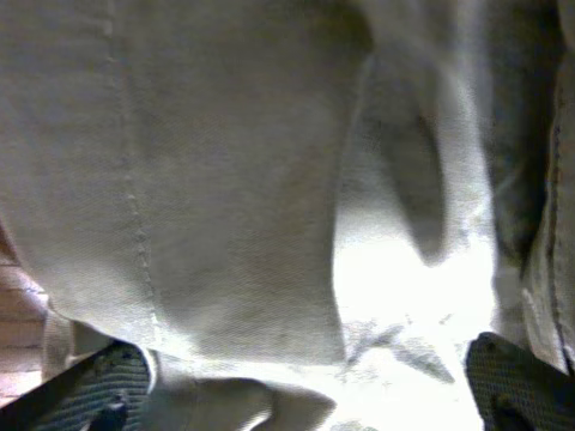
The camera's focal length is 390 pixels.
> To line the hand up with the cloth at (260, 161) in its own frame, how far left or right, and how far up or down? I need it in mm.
Left: 10 millimetres, up: 43 millimetres.
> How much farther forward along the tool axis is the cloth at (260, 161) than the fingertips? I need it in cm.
1.8 centimetres.
